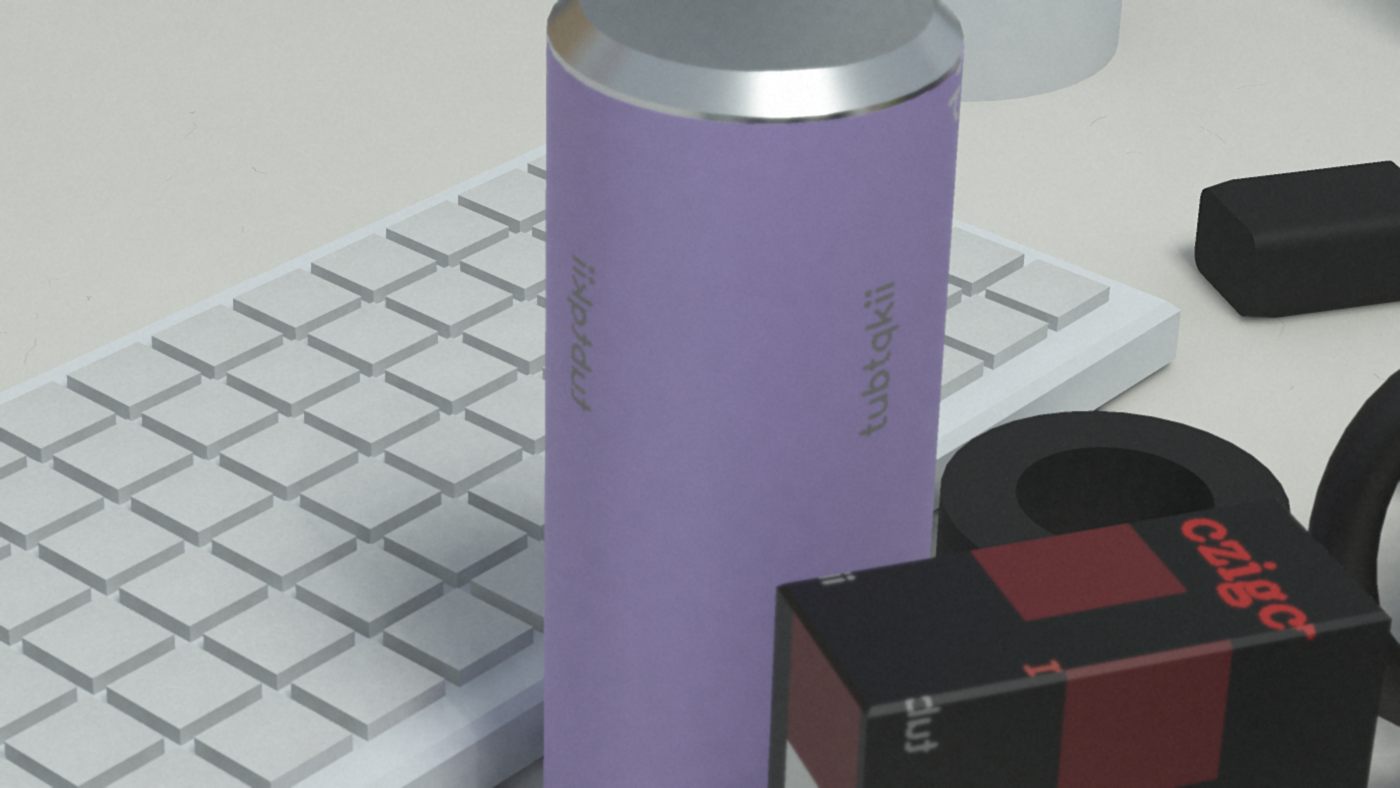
<question>Between the spot at (562, 109) and the spot at (359, 541), which is further from where the shot was taken?</question>
<answer>the spot at (359, 541)</answer>
<question>distance from camera to the spot at (1023, 350)? (in metres)</question>
<answer>0.611 metres</answer>
<question>Check whether the distance from the camera to the spot at (994, 90) exceeds 1.7 metres.</question>
<answer>no</answer>
<question>How much is the distance from the spot at (562, 109) to the spot at (359, 541)? (in metres)</question>
<answer>0.135 metres</answer>
<question>Report the point-to-point distance between the spot at (854, 683) and the spot at (994, 90). (in metres)</question>
<answer>0.359 metres</answer>
<question>What's the distance to the spot at (550, 156) from the camera position? (in metres)</question>
<answer>0.443 metres</answer>
